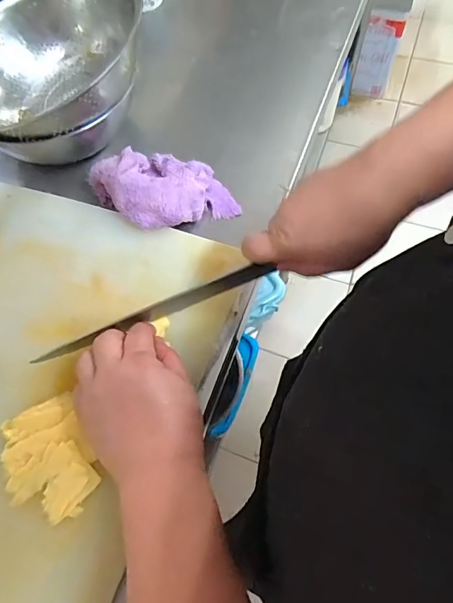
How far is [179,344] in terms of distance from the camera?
16.60 inches

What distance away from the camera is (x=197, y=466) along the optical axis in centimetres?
31.4

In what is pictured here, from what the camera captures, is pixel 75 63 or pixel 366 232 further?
pixel 75 63

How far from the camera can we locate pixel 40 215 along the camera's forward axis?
0.496 metres

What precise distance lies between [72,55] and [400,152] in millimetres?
475

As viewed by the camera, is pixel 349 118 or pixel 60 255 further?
pixel 349 118

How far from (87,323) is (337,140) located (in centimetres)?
149.1

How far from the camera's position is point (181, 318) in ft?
1.384

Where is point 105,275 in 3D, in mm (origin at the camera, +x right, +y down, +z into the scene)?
(-126, -27, 444)

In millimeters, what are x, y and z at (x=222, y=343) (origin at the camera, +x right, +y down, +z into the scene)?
(-4, 41, 442)

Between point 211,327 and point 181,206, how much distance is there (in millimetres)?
141

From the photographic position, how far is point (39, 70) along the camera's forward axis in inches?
21.65

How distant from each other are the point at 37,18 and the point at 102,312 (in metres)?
0.413

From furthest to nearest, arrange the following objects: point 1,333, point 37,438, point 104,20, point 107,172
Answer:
1. point 104,20
2. point 107,172
3. point 1,333
4. point 37,438

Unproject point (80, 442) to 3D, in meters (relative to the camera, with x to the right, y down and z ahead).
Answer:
(-0.122, 0.116, 0.365)

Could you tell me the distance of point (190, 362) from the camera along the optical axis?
425mm

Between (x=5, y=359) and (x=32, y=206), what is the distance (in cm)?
19.6

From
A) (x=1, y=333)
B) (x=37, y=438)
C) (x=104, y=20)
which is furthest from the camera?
(x=104, y=20)

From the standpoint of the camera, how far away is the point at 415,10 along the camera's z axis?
6.651ft

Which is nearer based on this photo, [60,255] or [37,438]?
[37,438]

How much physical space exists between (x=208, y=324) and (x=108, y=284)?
0.111 m

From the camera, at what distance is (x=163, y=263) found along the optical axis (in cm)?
46.3

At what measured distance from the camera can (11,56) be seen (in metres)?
0.536
